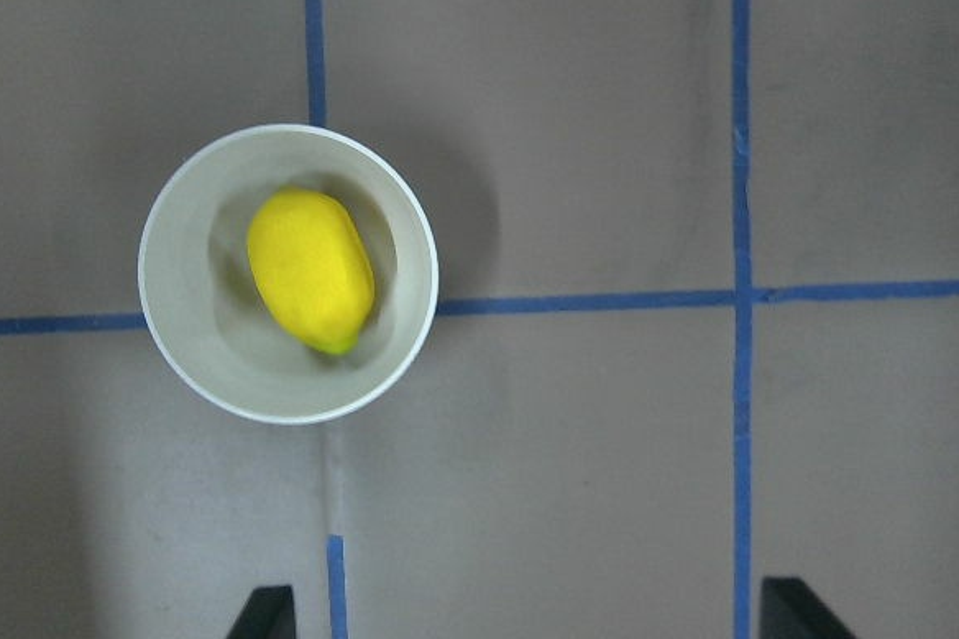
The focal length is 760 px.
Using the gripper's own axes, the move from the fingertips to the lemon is ninety-three millimetres left, fifty-nine millimetres up and two hundred forty-three millimetres forward.
